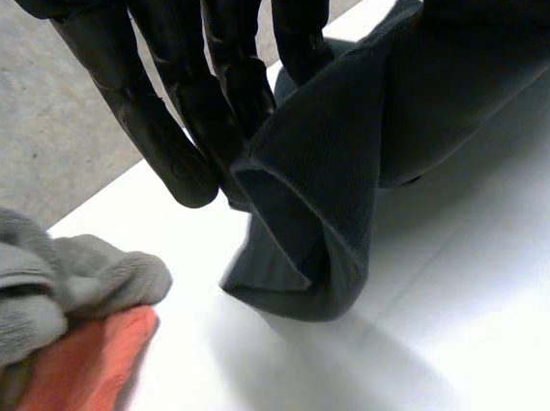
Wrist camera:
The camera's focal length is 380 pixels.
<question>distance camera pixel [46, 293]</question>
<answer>245 mm</answer>
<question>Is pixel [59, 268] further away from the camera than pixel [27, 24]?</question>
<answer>no</answer>
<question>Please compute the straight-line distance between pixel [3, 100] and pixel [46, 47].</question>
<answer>96 mm</answer>
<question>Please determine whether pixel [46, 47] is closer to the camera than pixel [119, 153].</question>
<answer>yes</answer>
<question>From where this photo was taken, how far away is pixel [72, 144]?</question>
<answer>601 mm</answer>
